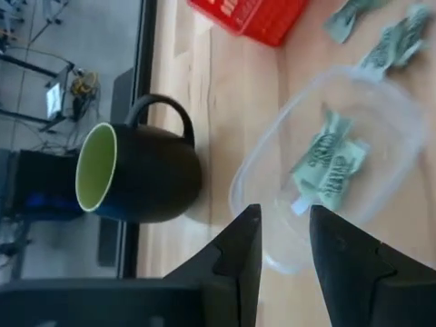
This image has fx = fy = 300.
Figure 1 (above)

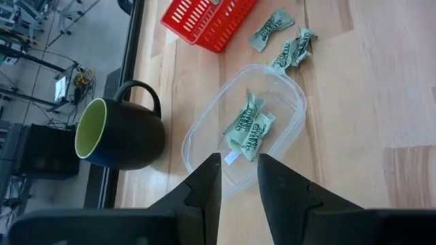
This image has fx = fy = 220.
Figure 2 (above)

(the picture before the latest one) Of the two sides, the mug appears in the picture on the left.
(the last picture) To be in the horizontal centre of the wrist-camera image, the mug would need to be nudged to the right.
